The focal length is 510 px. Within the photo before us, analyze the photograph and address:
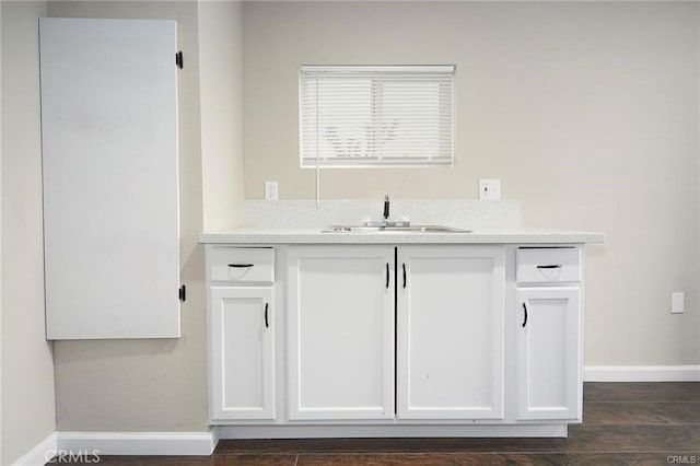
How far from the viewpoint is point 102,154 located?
2012mm

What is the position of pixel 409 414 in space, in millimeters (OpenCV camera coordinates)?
(249, 757, 2131)

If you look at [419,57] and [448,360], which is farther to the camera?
[419,57]

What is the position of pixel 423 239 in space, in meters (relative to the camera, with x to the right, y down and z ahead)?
(0.30, 0.02, 2.08)

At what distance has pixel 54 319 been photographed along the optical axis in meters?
2.03

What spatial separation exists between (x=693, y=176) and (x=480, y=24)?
150 centimetres

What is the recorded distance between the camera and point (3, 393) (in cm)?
179

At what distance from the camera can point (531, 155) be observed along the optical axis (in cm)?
288

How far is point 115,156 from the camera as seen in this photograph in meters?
2.01

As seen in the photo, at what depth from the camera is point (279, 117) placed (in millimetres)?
2844

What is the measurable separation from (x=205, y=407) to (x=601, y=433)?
175 centimetres

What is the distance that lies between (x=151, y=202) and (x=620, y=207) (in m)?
2.50

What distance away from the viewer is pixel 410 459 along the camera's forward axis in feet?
6.74

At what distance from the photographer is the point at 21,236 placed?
189 cm

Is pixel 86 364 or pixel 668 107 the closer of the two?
pixel 86 364

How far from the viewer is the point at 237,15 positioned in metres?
2.73

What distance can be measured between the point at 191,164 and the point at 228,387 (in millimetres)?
931

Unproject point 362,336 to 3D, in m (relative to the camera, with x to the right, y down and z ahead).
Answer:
(0.05, 0.43, 2.12)

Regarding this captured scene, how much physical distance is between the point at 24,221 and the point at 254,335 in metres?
0.97

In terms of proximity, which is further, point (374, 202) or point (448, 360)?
point (374, 202)

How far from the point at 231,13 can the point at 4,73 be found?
3.71ft
